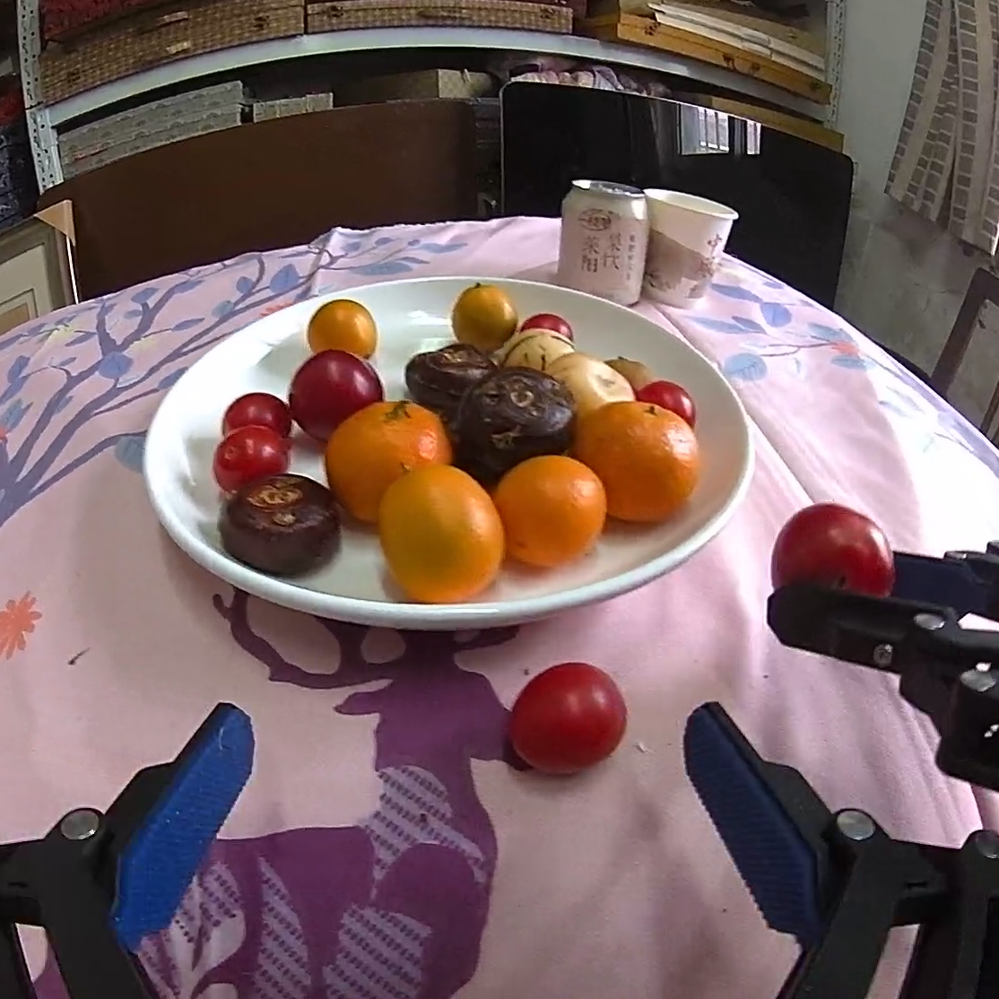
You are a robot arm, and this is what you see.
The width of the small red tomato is 32 mm.
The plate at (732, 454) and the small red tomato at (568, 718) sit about 127 mm from each other.
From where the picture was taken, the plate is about 194 mm away.
